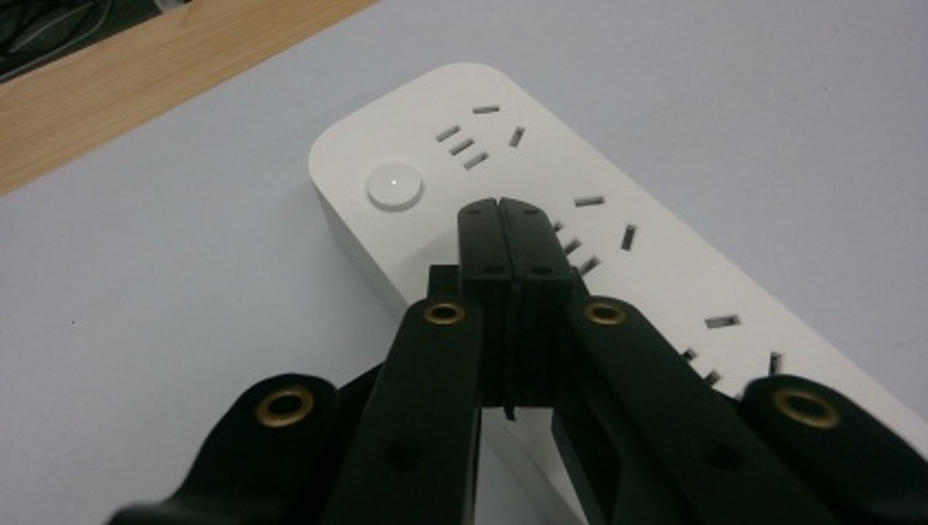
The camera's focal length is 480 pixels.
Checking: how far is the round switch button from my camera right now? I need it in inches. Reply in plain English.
Measured from the camera, the round switch button is 5.0in away.
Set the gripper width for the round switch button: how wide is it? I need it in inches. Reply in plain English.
The round switch button has a width of 0.6in.
